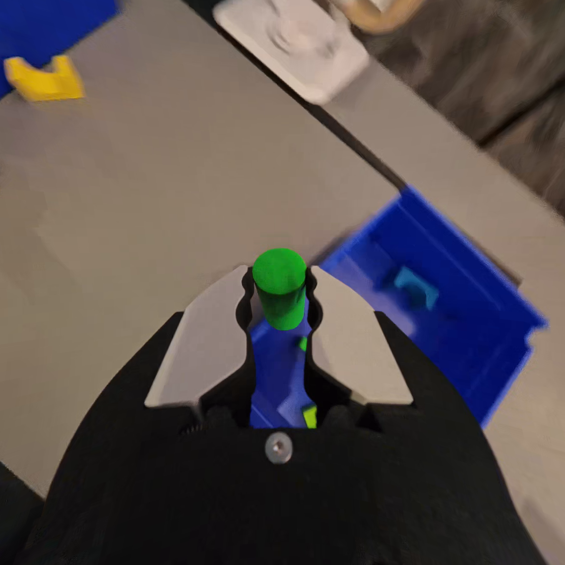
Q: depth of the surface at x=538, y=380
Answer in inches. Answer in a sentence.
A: The surface at x=538, y=380 has a depth from the camera of 13.8 in.
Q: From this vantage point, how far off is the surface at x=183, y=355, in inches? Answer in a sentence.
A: The distance between the lens and the surface at x=183, y=355 is 3.0 in.
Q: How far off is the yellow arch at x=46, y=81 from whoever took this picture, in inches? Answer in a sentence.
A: The camera sees the yellow arch at x=46, y=81 at a depth of 12.1 in.
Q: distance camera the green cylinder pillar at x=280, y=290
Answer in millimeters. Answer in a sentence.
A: Relative to the camera, the green cylinder pillar at x=280, y=290 sits at a depth of 126 mm.
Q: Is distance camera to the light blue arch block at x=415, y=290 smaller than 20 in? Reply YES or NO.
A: YES
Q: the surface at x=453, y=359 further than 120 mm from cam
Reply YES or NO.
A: YES
